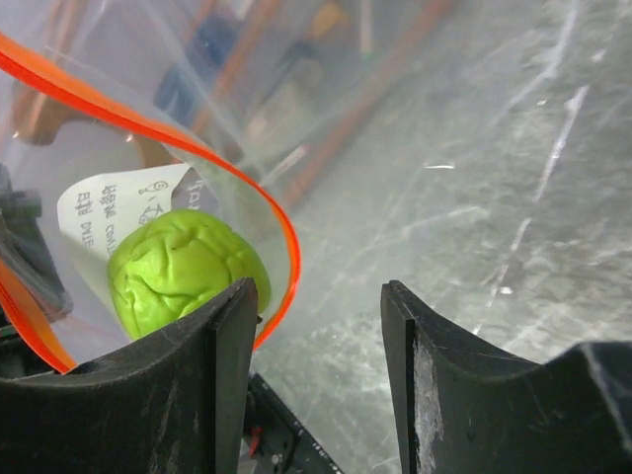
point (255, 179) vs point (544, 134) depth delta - 25 centimetres
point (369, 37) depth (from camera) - 50 centimetres
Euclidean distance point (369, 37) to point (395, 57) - 5 centimetres
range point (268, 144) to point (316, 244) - 15 centimetres
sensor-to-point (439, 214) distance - 41 centimetres
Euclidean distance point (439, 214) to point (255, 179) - 28 centimetres
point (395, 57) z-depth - 48 centimetres
